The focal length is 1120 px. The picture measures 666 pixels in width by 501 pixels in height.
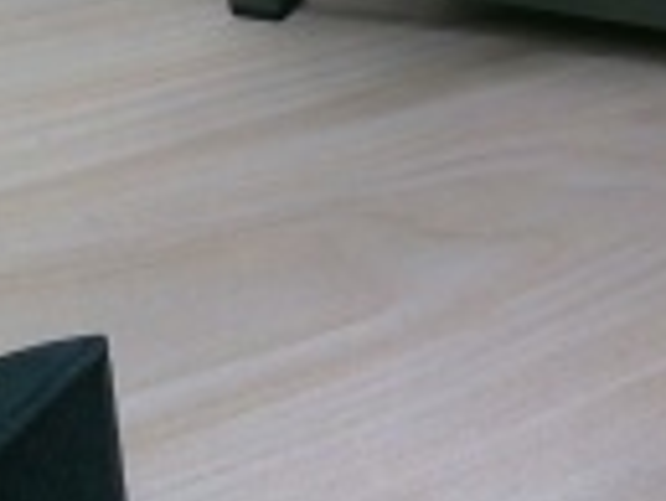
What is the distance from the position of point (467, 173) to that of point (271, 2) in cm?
6.4

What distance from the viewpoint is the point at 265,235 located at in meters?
0.183

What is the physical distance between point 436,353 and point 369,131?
0.193 ft

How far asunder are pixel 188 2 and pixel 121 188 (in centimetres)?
6.6

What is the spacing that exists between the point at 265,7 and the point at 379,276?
0.082m

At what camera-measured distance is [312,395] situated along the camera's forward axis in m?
0.154

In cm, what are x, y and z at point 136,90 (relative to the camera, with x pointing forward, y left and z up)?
(22.3, 3.6, 3.0)

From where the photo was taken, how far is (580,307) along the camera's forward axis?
161mm

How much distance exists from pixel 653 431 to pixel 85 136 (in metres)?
0.118

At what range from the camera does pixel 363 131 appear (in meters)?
0.204

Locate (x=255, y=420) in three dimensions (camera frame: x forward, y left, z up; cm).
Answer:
(15.1, 1.0, -2.3)

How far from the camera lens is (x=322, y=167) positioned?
19.6cm

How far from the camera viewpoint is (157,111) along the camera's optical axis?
0.706 ft

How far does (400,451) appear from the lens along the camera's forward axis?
5.68 inches

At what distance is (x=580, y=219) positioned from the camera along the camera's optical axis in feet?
0.583

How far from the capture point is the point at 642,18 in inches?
7.79

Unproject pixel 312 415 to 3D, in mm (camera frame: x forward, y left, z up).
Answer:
(151, 2, -22)
